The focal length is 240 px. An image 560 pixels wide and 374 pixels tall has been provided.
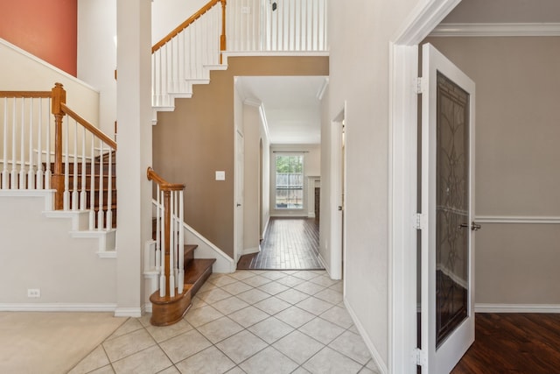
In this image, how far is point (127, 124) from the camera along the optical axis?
7.10 ft

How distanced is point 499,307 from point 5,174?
481 cm

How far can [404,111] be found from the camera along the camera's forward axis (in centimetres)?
133

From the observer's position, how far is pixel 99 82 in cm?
435

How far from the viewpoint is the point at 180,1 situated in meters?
4.66

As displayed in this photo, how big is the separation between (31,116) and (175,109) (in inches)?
59.1

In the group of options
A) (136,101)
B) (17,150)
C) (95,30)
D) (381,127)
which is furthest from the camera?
(95,30)

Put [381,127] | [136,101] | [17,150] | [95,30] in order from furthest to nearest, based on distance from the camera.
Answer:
[95,30] → [17,150] → [136,101] → [381,127]

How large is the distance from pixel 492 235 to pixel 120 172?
11.7 ft

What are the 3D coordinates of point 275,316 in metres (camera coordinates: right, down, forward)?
(-0.04, 1.20, 2.19)

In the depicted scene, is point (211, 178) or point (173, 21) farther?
point (173, 21)

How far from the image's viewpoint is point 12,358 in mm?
1617

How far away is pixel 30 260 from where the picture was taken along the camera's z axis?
222 centimetres

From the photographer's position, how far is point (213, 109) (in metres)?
3.37

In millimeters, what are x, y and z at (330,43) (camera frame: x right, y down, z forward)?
(645, -1841, 3035)

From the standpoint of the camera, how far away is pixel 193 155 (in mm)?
3377

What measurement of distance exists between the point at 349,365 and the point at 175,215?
1.90 meters

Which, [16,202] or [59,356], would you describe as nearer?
[59,356]

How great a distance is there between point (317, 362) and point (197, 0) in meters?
6.09

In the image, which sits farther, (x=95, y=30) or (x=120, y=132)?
(x=95, y=30)

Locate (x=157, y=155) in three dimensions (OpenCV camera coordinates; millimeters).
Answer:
(-1738, -449, 3369)

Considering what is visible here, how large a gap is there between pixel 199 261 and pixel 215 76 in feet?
8.49

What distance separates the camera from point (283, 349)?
1750 mm
